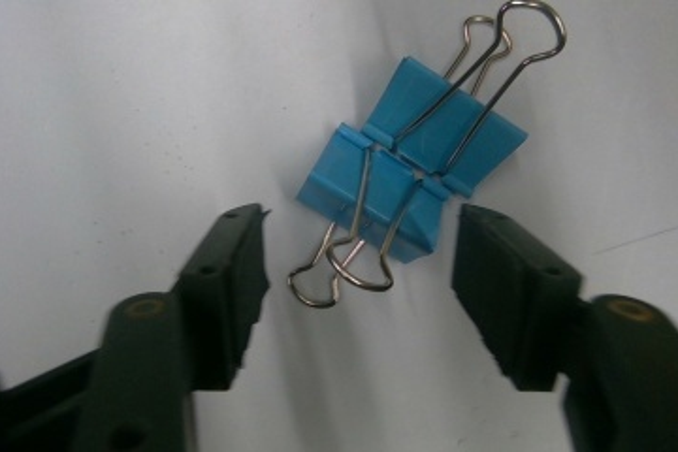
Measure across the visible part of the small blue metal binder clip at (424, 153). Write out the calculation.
True size: about 4.0 cm
Opposite edges: (373, 111), (471, 191)
Apparent size = sqrt((471 - 373)^2 + (191 - 111)^2) = 127 px
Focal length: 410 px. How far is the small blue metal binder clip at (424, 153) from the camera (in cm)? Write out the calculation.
Distance from the camera = focal length * true size / apparent size = 410 * 4.0 / 127 = 12.9 cm
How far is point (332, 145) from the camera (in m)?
0.123
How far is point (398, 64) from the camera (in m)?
0.137
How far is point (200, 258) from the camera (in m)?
0.076
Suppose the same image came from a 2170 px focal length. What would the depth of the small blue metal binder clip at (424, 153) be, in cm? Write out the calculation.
Distance from the camera = focal length * true size / apparent size = 2170 * 4.0 / 127 = 68.3 cm
